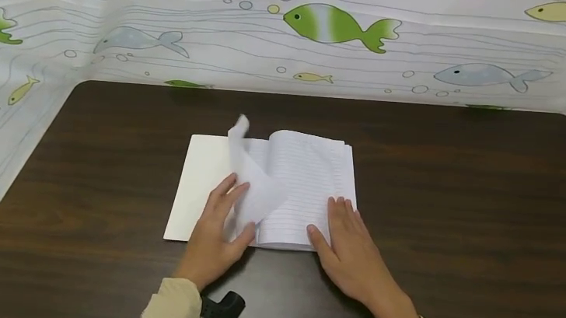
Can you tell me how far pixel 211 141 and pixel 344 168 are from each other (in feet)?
0.778

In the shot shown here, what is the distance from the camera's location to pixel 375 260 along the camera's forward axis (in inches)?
19.26

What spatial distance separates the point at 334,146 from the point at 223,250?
0.281 m

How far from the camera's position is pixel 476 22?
49.0 cm

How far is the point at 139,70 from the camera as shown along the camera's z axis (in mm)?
684

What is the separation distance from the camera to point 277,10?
1.733ft

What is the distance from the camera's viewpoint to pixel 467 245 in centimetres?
56.0

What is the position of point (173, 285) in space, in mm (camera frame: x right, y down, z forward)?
(-135, 173, 460)

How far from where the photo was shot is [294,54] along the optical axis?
0.595 m

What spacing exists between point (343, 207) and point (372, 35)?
0.293m

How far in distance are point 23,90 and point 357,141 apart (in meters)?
0.616

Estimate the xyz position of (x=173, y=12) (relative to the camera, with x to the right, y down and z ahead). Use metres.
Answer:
(-0.169, -0.252, 0.530)

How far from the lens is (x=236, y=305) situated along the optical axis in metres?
0.484

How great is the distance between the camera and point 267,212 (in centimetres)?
54.2

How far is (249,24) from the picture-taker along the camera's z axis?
21.80 inches

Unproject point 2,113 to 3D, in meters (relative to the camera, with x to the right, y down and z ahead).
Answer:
(-0.437, -0.078, 0.538)

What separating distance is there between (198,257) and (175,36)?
393 millimetres

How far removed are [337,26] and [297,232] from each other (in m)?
0.343
